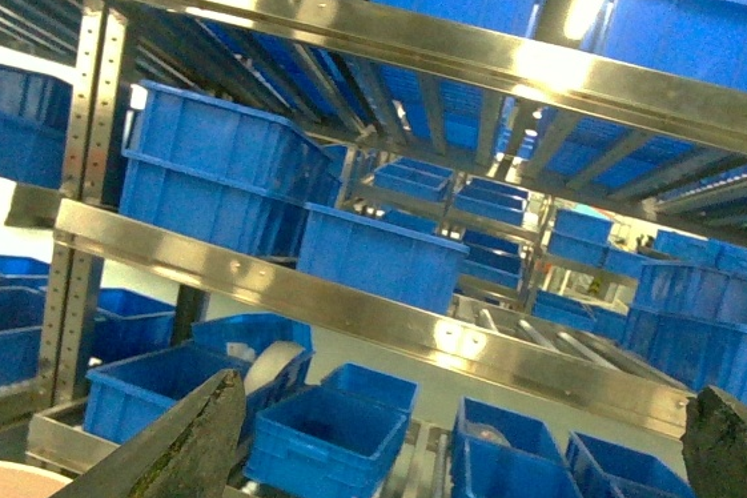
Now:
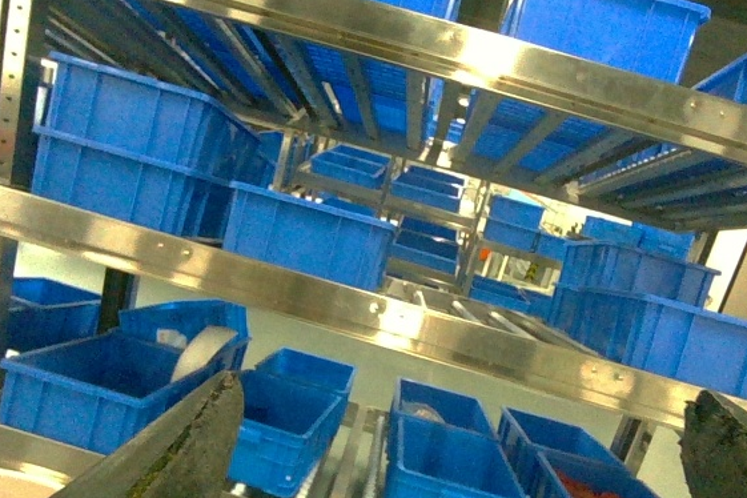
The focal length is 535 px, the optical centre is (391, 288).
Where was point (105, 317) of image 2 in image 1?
[178, 329]
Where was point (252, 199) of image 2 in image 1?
[326, 220]
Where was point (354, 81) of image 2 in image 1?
[427, 100]
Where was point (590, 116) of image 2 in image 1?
[679, 134]
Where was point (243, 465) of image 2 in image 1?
[309, 483]
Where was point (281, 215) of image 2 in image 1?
[355, 236]
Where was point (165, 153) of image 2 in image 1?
[243, 175]
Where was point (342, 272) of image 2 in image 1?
[413, 294]
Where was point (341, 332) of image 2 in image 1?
[413, 356]
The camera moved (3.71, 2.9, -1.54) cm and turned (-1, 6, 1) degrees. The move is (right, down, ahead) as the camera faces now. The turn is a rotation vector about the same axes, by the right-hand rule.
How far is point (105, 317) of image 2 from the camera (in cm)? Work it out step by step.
In image 1: (178, 329)
Lens distortion: small
Without the rotation = (178, 329) rotated by (1, -6, -1) degrees = (111, 326)
Disparity in y = 326 − 317 = 9 px, too small to triangulate
Depth by eye ≈ 200.9 cm
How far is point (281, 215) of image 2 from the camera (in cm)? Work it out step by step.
In image 1: (355, 236)
Lens distortion: small
Without the rotation = (355, 236) rotated by (1, -6, -1) degrees = (297, 227)
Disparity in x = 297 − 281 = 16 px
Pixels from centre = 297 − 391 = -94 px
Depth = (focal length × move right − pixels from centre × move ahead) / disparity = (535 × 3.71 − (-94) × (-1.54)) / 16 = (1984.85 − 144.76) / 16 = 1840.09 / 16 = 115.0 cm
